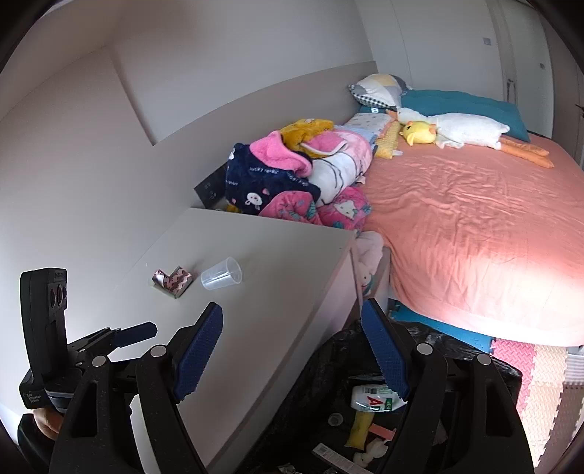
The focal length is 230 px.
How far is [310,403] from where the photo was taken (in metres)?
0.280

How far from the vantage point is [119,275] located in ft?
1.510

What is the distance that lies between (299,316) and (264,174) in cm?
41.2

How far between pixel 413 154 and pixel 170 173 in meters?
1.077

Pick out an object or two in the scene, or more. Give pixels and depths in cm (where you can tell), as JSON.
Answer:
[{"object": "pale bedside table", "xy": [277, 303], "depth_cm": 29.1}, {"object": "crumpled red-and-white patterned wrapper", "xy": [172, 280], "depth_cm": 35.3}, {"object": "clear plastic cup", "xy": [222, 278]}, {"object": "salmon sheet", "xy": [476, 219], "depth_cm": 60.2}, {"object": "black trash bag", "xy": [321, 373], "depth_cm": 29.4}]

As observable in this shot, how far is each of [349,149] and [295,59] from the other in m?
0.587

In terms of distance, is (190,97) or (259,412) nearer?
(259,412)

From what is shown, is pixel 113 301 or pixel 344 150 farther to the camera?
pixel 344 150

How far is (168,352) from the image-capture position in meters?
0.069

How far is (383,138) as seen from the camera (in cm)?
109.0

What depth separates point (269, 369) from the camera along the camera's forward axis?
0.226 metres

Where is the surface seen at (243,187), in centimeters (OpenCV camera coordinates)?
(-13.5, -14.0, 61.2)

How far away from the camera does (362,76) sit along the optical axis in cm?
156.8

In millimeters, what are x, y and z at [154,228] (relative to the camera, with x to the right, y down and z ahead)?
(-374, -26, 533)

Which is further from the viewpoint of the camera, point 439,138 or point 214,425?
point 439,138

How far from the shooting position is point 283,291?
0.304 metres

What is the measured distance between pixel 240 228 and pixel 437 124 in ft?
4.198

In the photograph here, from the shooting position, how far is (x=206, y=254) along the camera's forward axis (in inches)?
16.65
